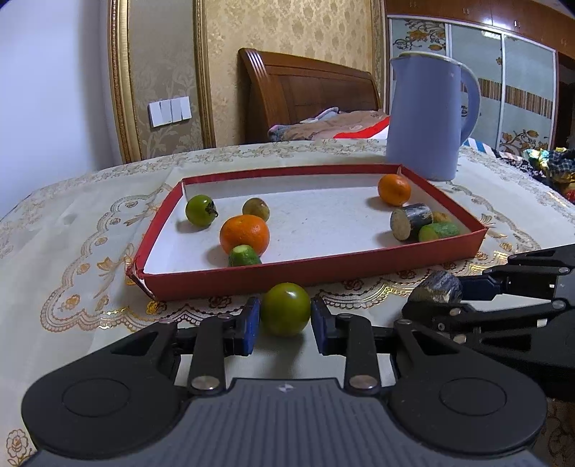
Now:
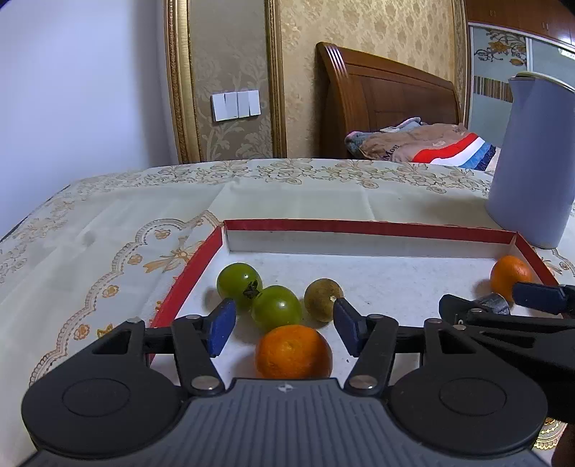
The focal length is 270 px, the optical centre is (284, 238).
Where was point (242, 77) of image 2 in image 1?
[174, 85]
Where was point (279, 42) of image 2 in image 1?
[206, 51]
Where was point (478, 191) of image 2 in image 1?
[379, 152]
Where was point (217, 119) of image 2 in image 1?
[155, 125]
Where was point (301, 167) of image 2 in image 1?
[231, 151]
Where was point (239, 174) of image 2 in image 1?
[182, 162]
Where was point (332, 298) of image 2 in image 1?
[262, 205]
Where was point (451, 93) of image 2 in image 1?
[369, 82]
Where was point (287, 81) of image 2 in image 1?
[213, 86]
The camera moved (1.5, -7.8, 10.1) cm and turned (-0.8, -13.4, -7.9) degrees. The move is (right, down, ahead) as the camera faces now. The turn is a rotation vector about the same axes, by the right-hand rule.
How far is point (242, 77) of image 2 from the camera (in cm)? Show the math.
Match in image 1: (174, 85)
Lens distortion: too large to triangulate
Depth: about 76.3 cm
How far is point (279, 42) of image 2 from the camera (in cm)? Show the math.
Match in image 1: (206, 51)
Lens distortion: too large to triangulate
Depth: about 76.7 cm
